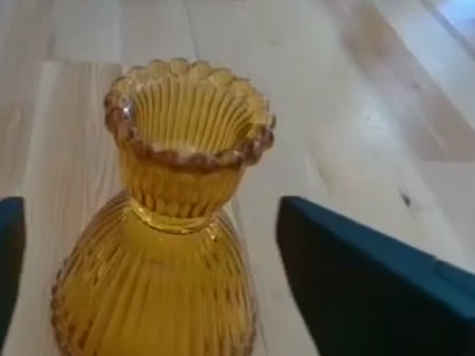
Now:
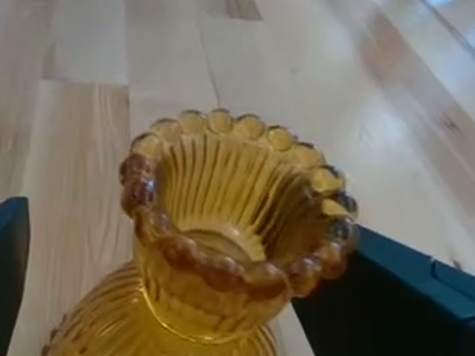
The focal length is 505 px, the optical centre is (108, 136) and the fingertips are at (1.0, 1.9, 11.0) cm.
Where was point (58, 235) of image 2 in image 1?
[60, 187]
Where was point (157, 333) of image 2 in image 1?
[142, 233]
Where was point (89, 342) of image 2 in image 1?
[87, 266]
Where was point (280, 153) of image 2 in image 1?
[224, 87]
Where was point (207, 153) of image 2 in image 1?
[170, 90]
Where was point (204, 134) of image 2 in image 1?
[167, 76]
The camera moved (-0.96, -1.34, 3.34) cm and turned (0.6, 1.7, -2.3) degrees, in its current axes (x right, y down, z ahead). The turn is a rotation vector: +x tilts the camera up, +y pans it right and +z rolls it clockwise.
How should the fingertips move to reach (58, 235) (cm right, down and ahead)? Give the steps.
Same point in image 1: (60, 187)
Lens distortion: small
Corrected for the turn = (60, 187) rotated by (-0.6, -1.7, 2.3) degrees = (43, 190)
Parallax in y = 190 - 235 = -45 px
Pixels from centre = 190 - 136 = 54 px
Depth = (focal length * move down - pixels from centre * move ahead) / parallax = (505 * (-1.34) - 54 * 3.34) / (-45) = (-676.7 - 180.36) / (-45) = -857.06 / (-45) = 19.0 cm
Right of the camera = (x - centre x) * depth / focal length = (58 - 108) * 19.0 / 505 = -1.9 cm
Down from the camera = (y - centre y) * depth / focal length = (235 - 136) * 19.0 / 505 = 3.7 cm
Offset = (right, down, depth) - fingertips = (-1.9, 3.7, 19.0) - (1.0, 1.9, 11.0) = (-2.9, 1.8, 8.0) cm
Would closing now pinch that exact spot? no
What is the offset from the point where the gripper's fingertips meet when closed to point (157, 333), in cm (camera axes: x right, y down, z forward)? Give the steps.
Same point in image 1: (142, 233)
Lens distortion: small
Corrected for the turn = (142, 233) rotated by (-0.6, -1.7, 2.3) degrees = (123, 239)
Parallax in y = 239 - 333 = -94 px
Pixels from centre = 239 - 136 = 103 px
Depth = (focal length * move down - pixels from centre * move ahead) / parallax = (505 * (-1.34) - 103 * 3.34) / (-94) = (-676.7 - 344.02) / (-94) = -1020.72 / (-94) = 10.9 cm
Right of the camera = (x - centre x) * depth / focal length = (157 - 108) * 10.9 / 505 = 1.1 cm
Down from the camera = (y - centre y) * depth / focal length = (333 - 136) * 10.9 / 505 = 4.3 cm
Offset = (right, down, depth) - fingertips = (1.1, 4.3, 10.9) - (1.0, 1.9, 11.0) = (0.1, 2.4, -0.1) cm
Would closing now pinch that exact spot? no
